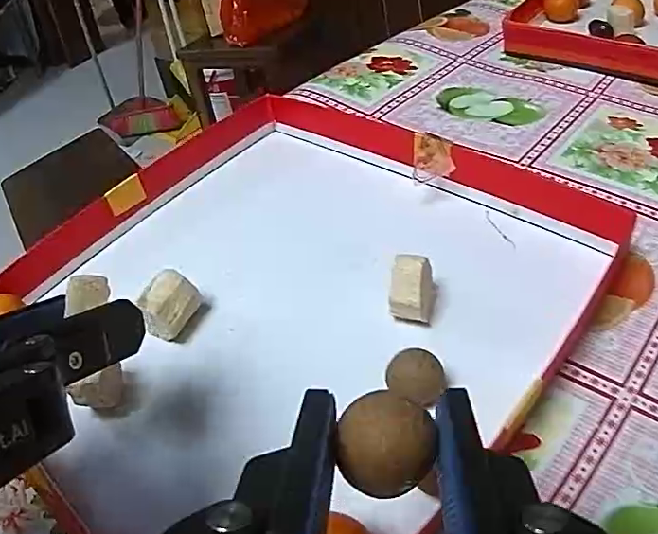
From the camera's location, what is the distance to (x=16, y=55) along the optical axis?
299.1cm

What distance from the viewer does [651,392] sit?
0.589 ft

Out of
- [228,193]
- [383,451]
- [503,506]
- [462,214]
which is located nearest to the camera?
[503,506]

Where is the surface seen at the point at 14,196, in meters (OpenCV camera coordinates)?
(-0.554, -0.121, 0.913)

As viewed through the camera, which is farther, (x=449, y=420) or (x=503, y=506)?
(x=449, y=420)

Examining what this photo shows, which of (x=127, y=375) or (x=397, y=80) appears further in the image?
(x=397, y=80)

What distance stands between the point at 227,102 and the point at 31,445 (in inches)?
63.83

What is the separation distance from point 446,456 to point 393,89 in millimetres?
322

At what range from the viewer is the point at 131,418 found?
20.8 cm

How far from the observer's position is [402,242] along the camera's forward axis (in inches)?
10.18

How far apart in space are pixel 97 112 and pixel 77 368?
245.6 cm

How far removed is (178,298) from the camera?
22.6 centimetres

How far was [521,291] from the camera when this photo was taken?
8.85 inches

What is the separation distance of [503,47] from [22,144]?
2392 mm

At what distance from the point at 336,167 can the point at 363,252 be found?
7.3 centimetres

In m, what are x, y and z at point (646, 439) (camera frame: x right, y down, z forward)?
(0.104, 0.058, 0.167)

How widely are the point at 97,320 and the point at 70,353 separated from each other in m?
0.016

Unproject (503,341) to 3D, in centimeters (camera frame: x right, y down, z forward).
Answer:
(6.4, 2.8, 20.8)

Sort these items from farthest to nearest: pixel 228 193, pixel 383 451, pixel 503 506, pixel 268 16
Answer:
pixel 268 16 → pixel 228 193 → pixel 383 451 → pixel 503 506

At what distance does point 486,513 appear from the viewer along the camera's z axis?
0.076m

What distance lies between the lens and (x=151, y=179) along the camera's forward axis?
30.2 cm

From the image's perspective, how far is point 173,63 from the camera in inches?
73.39

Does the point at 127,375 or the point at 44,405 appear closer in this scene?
the point at 44,405
